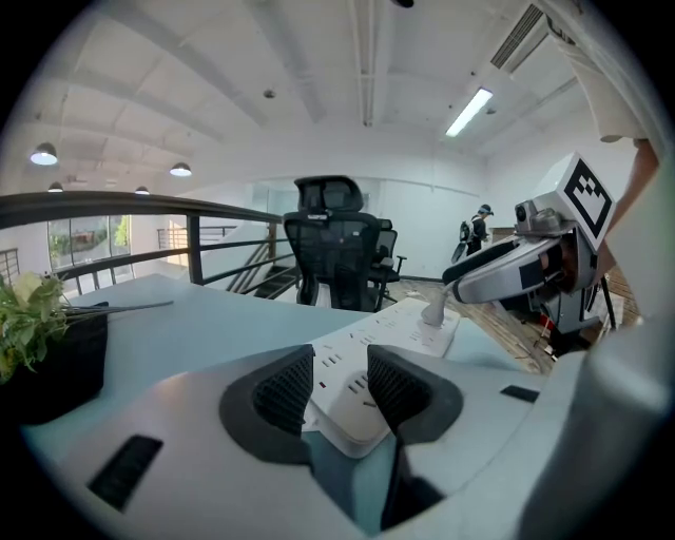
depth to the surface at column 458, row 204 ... 2.96 m
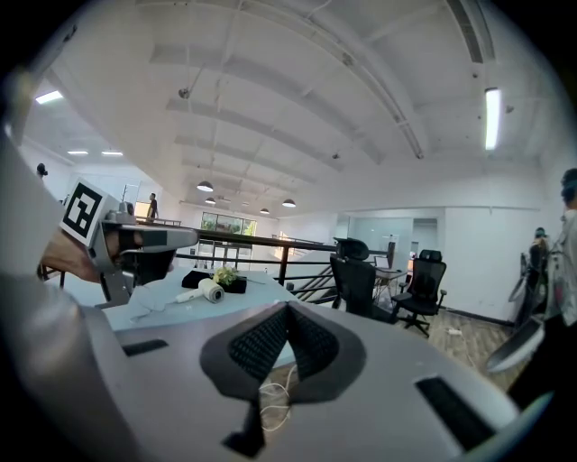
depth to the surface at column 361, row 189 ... 3.83 m
